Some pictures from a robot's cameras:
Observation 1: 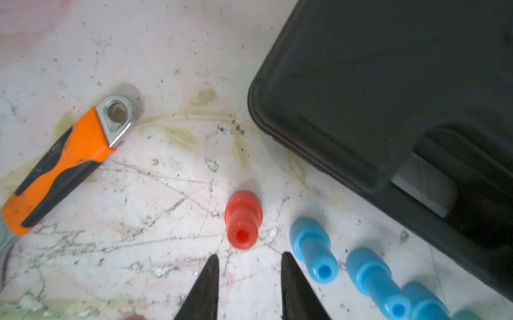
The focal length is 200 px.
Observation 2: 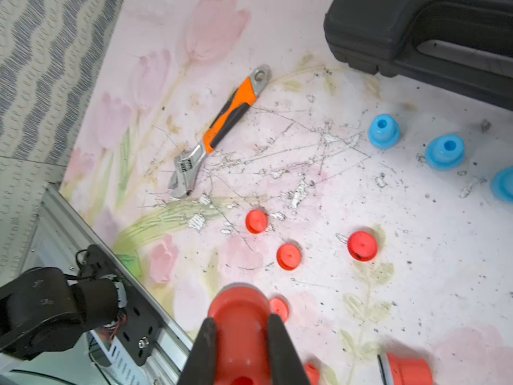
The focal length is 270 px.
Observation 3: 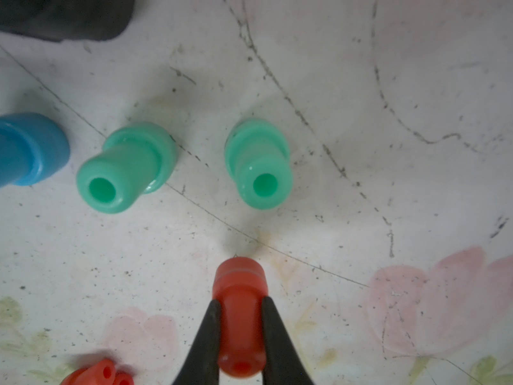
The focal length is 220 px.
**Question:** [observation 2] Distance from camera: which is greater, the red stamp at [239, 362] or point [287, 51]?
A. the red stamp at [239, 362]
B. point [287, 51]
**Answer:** B

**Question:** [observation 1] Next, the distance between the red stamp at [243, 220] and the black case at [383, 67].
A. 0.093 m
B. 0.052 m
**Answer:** A

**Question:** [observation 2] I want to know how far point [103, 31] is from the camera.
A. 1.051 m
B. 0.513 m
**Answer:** B

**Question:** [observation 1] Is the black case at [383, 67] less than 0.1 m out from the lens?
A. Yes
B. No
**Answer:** A

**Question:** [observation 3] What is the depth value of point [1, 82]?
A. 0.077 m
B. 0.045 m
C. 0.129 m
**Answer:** A

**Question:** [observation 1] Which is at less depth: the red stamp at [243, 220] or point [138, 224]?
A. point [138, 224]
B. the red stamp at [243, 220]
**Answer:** B

